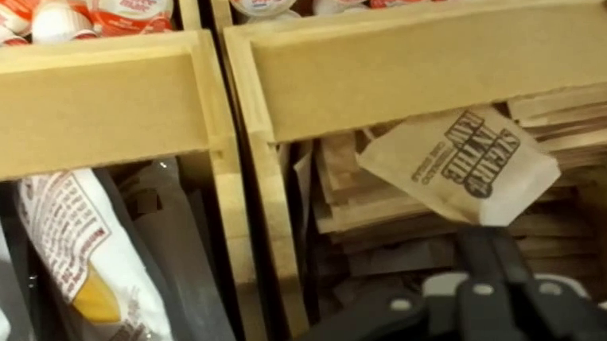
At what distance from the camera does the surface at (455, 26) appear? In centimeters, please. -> About 21.7 cm.
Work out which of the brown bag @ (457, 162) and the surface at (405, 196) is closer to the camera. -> The brown bag @ (457, 162).
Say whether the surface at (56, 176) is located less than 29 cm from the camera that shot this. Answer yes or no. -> Yes.
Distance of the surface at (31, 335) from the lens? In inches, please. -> About 8.5 in.
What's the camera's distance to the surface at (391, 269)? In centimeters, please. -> About 25.7 cm.
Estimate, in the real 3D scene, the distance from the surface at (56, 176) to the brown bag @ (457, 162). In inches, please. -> About 5.1 in.
